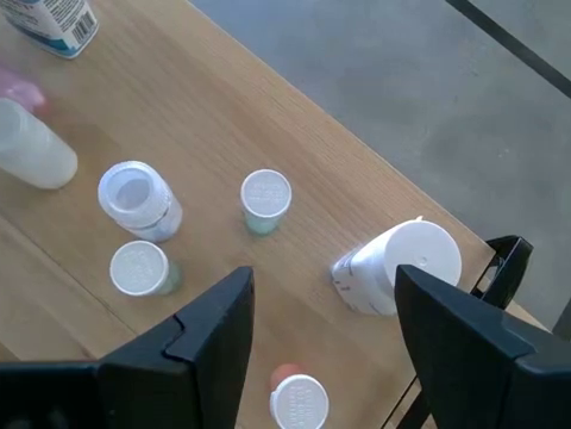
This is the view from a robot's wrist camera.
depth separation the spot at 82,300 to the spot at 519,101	42.1 inches
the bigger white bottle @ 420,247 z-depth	7.1 inches
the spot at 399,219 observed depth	10.7 inches
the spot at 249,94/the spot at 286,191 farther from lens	the spot at 249,94
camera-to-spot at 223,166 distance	10.4 inches
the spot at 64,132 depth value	10.1 inches
